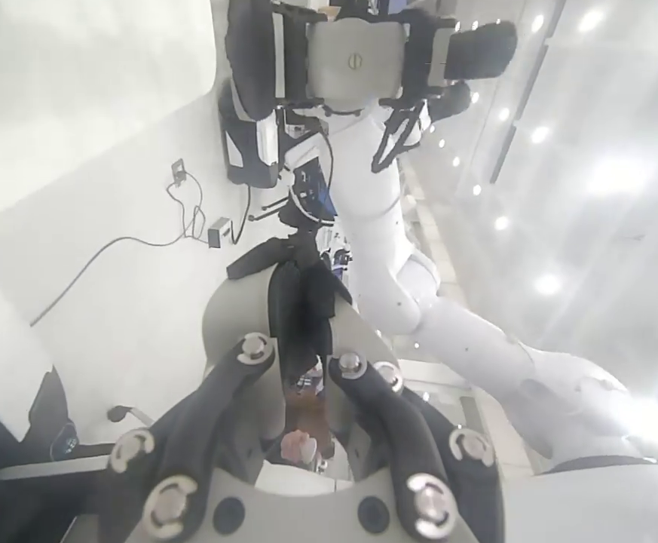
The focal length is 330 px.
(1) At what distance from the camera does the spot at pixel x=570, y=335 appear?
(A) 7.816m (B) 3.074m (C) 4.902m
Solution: (C) 4.902m
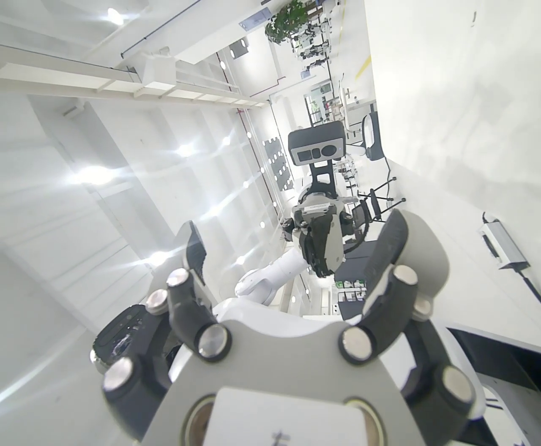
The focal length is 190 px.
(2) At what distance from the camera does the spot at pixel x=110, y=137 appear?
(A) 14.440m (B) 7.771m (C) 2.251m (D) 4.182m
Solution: (D) 4.182m
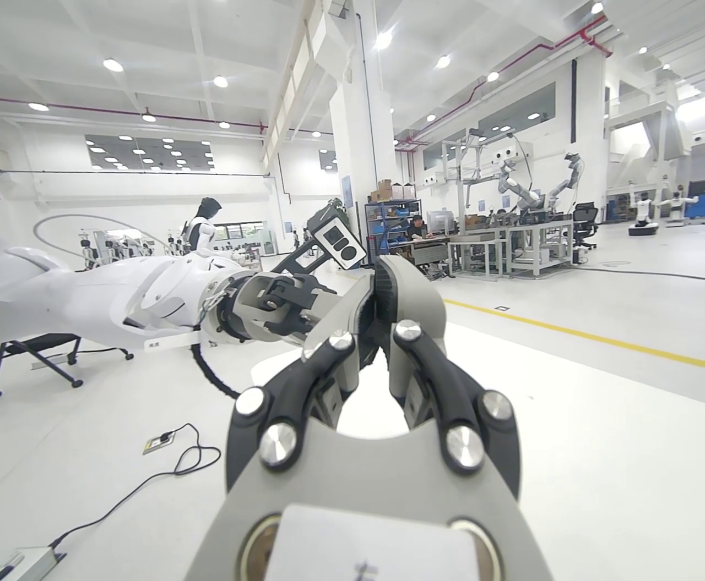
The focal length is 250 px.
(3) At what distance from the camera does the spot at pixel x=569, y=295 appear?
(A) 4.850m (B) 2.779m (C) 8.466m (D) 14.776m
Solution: (B) 2.779m
